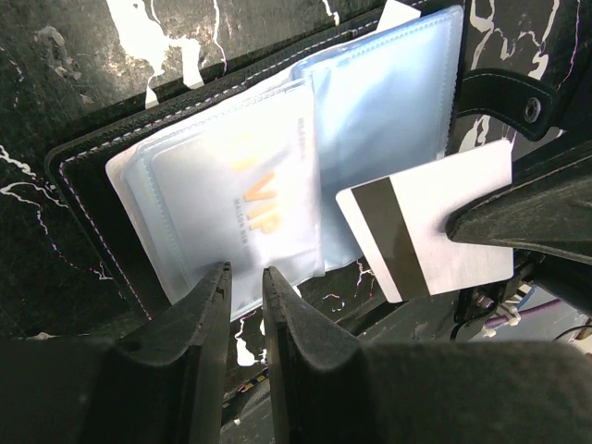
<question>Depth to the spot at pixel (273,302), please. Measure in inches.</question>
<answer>4.1 inches.</answer>
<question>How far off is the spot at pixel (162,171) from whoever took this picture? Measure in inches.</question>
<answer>4.3 inches.</answer>
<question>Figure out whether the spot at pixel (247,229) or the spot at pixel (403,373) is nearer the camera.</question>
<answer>The spot at pixel (403,373).</answer>
